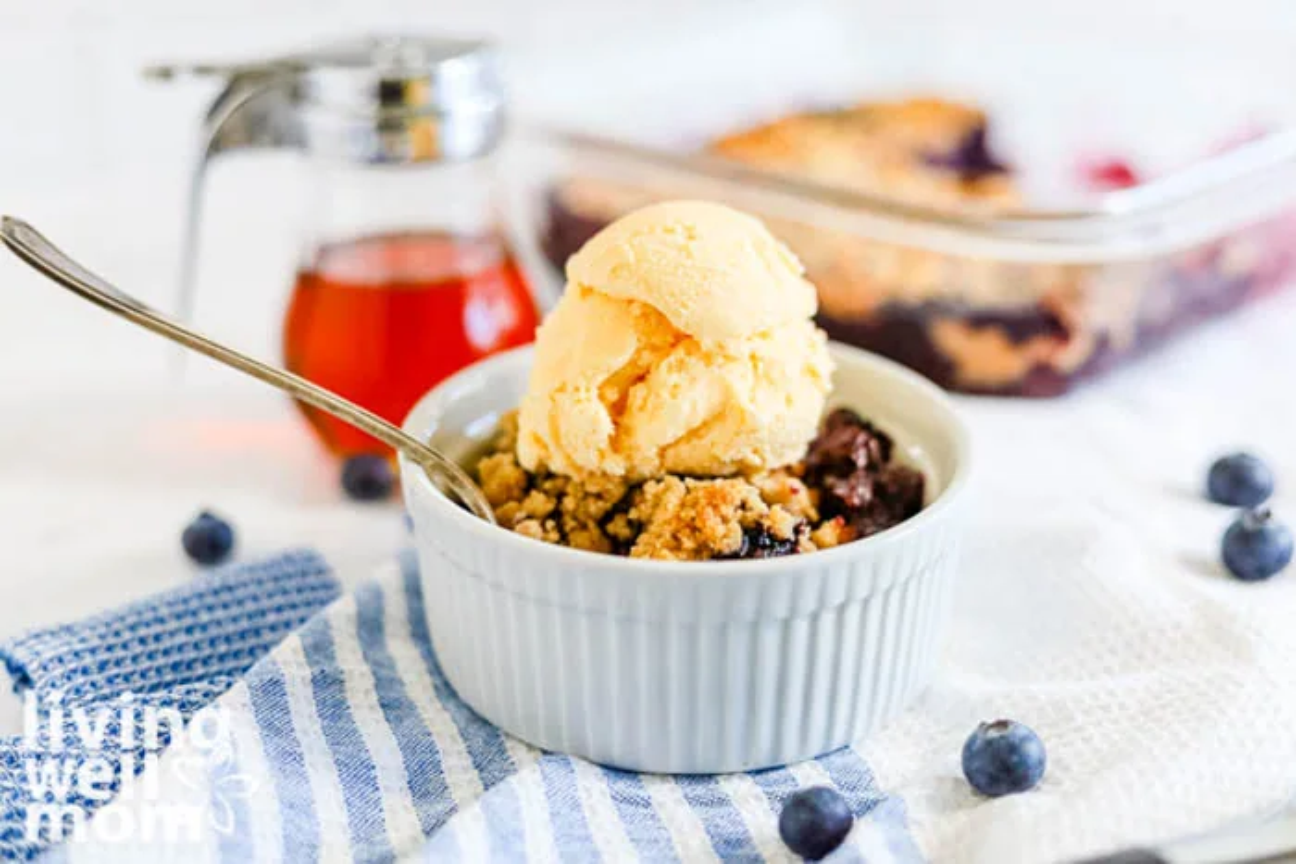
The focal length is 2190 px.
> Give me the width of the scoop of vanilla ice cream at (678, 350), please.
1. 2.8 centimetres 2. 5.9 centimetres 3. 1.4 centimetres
2. 5.9 centimetres
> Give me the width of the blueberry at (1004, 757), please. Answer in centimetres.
1.4 centimetres.
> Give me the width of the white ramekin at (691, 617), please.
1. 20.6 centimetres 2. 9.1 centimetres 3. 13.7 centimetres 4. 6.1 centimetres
2. 9.1 centimetres
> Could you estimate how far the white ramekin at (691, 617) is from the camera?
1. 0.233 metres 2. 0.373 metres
2. 0.373 metres
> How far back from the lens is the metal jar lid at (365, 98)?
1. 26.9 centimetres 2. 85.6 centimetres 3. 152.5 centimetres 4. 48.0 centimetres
4. 48.0 centimetres
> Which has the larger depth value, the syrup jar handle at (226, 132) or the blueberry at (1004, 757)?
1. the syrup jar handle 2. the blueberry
1. the syrup jar handle
